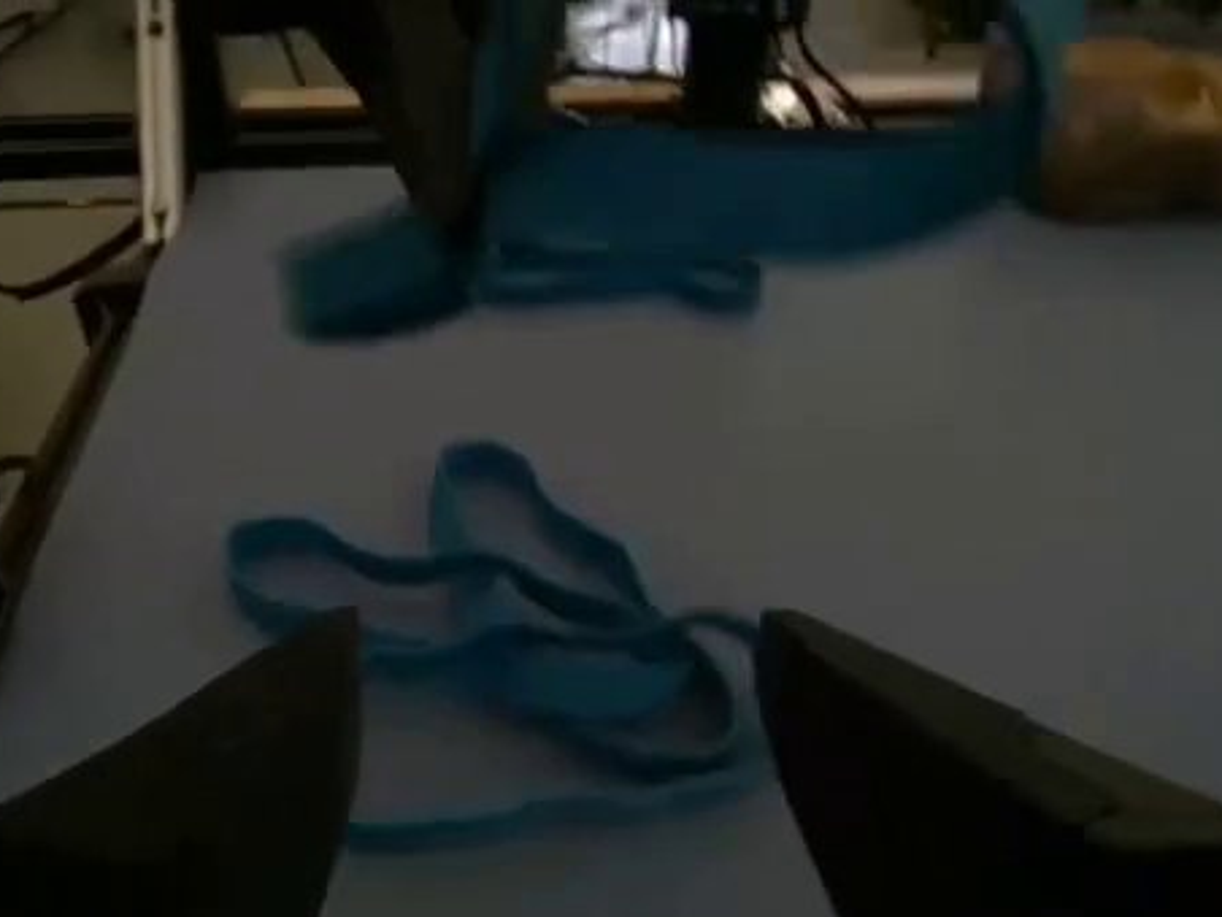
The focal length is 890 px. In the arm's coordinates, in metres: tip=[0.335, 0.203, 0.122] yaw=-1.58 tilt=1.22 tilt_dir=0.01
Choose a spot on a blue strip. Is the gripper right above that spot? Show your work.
Blue strip: pixel (590, 674)
Spot straight below the gripper: below the image
Gap right in the image ≈ 0.014 m
Gap up in the image ≈ 0.088 m
Image right, in the arm's axes = (cos(yaw), sin(yaw)) = (cos(-1.58), sin(-1.58)) = (-0.009, -1.000)
Image up, in the arm's axes = (-sin(yaw), cos(yaw)) = (1.000, -0.009)
Move = gap right · image right + gap up · image up = 0.014 · (-0.009, -1.000) + 0.088 · (1.000, -0.009) = (0.088, -0.015) m
New position = tip + move = (0.335, 0.203) + (0.088, -0.015) = (0.423, 0.188) m
Distance to move = √(0.088² + (-0.015)²) = 0.089 m
Lined up (within 0.02 m)? 0.089 ≥ 0.02, so no
